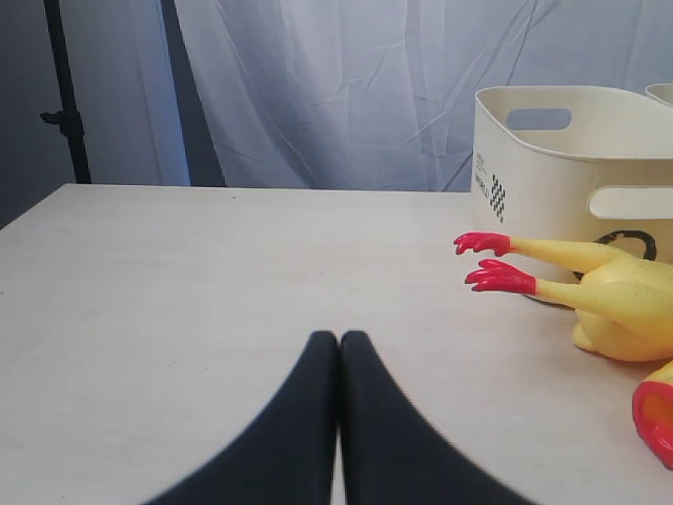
If the image were mirrored left to right before planning, on which side, right or left, would the red feet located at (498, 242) appear?
Answer:
Left
If this photo were flipped horizontally, would the red feet appear on the left or right side of the gripper?
Answer:
Left
